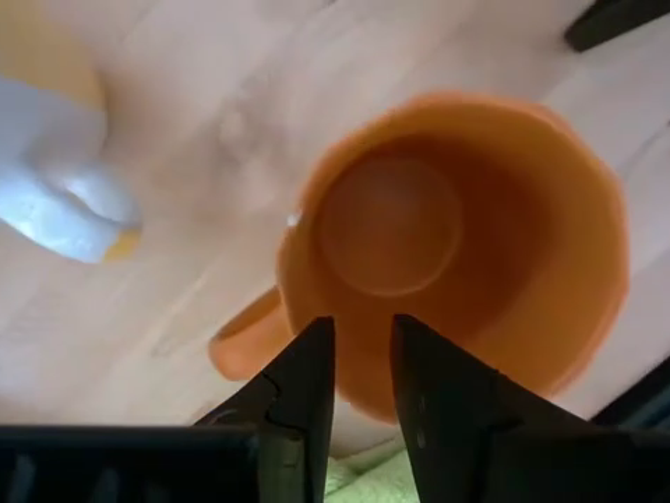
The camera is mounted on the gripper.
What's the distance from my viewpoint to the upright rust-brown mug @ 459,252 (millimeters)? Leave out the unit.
186
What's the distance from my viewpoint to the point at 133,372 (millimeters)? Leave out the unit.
208
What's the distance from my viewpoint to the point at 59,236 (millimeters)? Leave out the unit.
115
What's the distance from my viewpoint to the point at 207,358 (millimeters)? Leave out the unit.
211
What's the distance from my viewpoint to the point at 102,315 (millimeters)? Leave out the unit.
202
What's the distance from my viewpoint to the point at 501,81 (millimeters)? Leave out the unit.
202
